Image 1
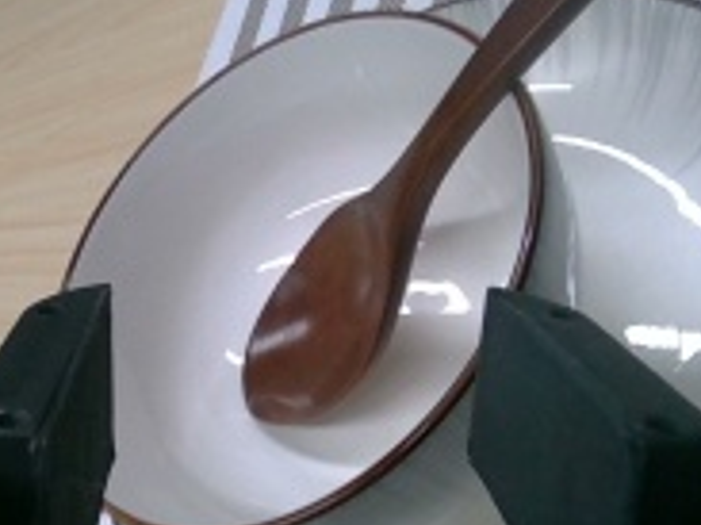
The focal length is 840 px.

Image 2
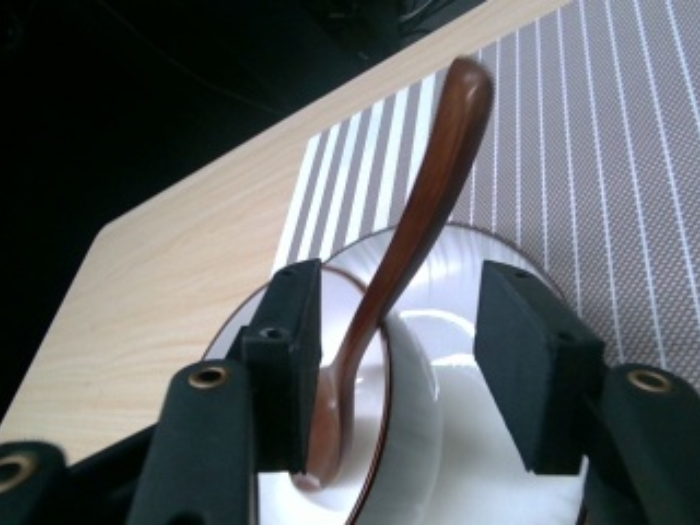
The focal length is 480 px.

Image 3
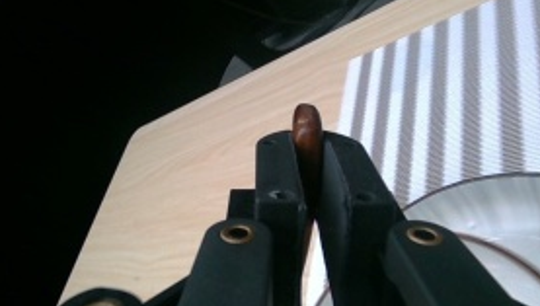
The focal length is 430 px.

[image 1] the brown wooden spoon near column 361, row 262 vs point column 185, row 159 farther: point column 185, row 159
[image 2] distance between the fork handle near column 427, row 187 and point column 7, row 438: 0.664 m
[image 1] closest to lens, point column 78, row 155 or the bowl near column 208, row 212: the bowl near column 208, row 212
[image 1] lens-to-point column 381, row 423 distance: 0.193 m
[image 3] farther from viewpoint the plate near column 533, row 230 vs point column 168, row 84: point column 168, row 84
